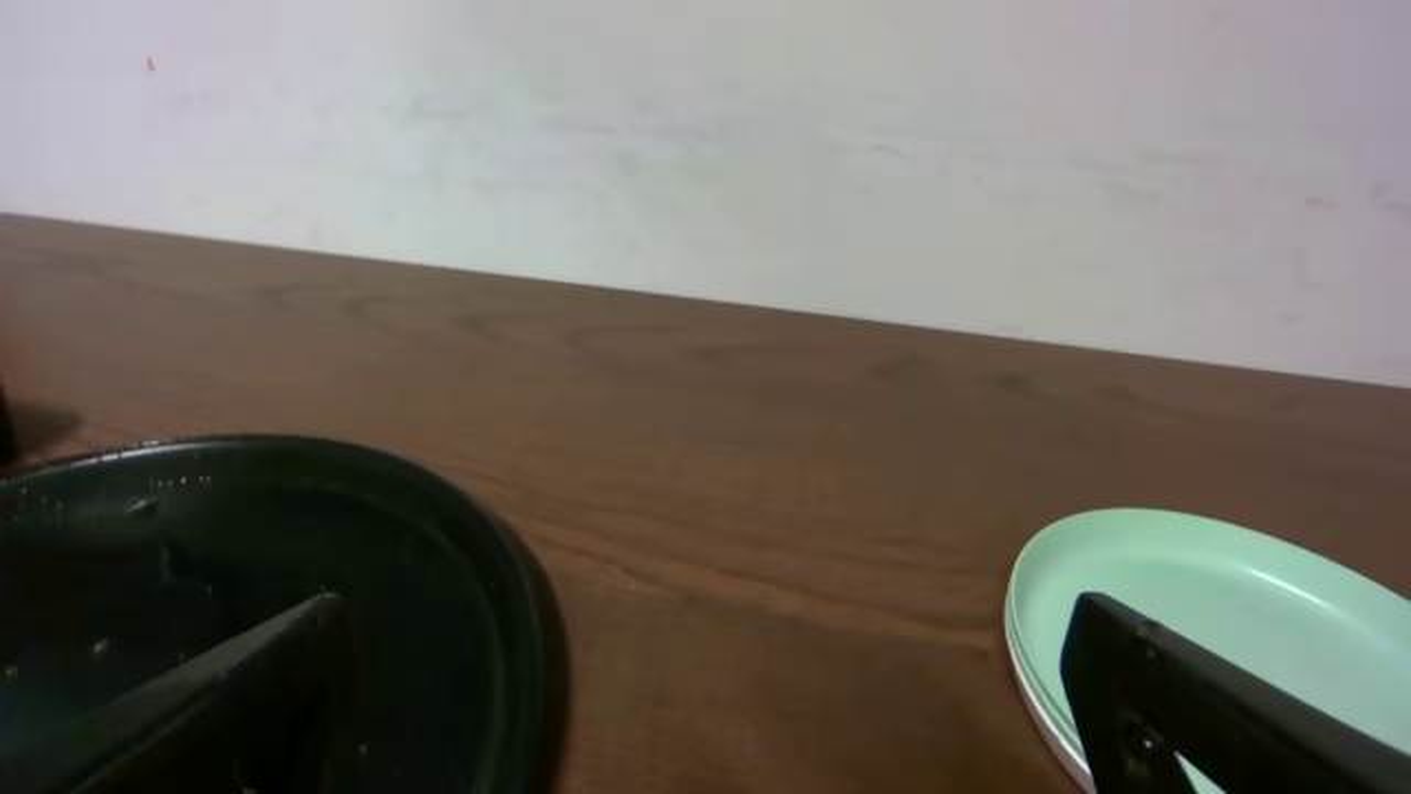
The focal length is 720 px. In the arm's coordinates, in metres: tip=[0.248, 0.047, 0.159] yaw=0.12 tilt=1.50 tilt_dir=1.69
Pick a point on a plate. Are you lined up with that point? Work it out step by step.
Plate: pixel (1266, 603)
Spot straight below the gripper: below the picture
Offset right in the picture ≈ 0.258 m
Offset up in the picture ≈ 0.174 m
Picture right, in the arm's axes = (cos(yaw), sin(yaw)) = (cos(0.12), sin(0.12)) = (0.993, 0.120)
Picture up, in the arm's axes = (-sin(yaw), cos(yaw)) = (-0.120, 0.993)
Move = offset right · picture right + offset up · picture up = 0.258 · (0.993, 0.120) + 0.174 · (-0.120, 0.993) = (0.235, 0.204) m
New position = tip + move = (0.248, 0.047) + (0.235, 0.204) = (0.483, 0.251) m
Length of the move = √(0.235² + 0.204²) = 0.311 m
Lined up (within 0.02 m)? 0.311 ≥ 0.02, so no
